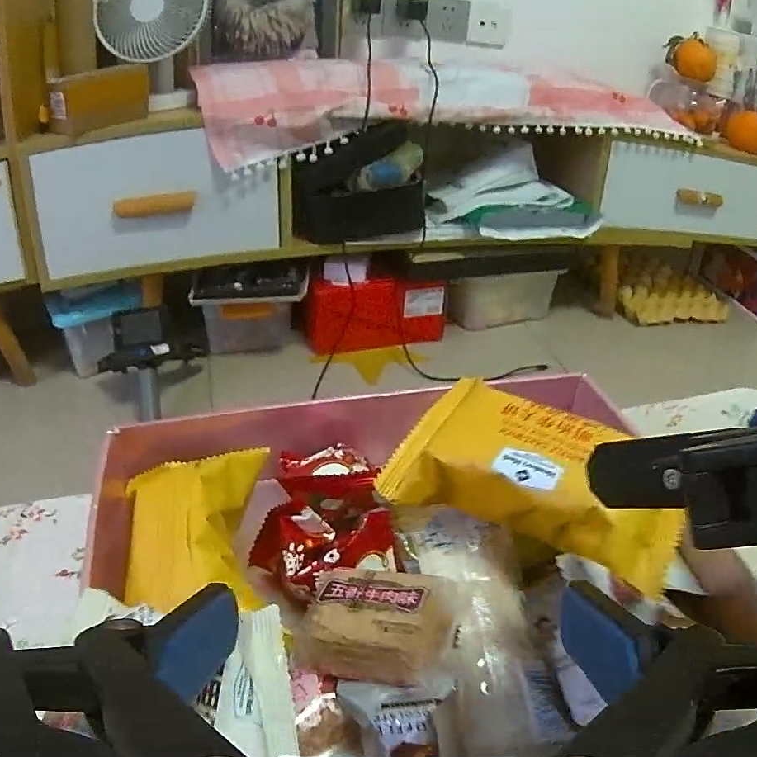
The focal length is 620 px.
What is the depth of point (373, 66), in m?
0.82
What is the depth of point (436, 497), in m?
0.24
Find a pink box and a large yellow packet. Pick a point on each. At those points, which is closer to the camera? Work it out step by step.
Pink box: at (368, 423), depth ≈ 30.8 cm
Large yellow packet: at (488, 452), depth ≈ 21.8 cm
Comparison: 21.8 < 30.8
Closer to the camera: large yellow packet
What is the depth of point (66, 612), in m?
0.24
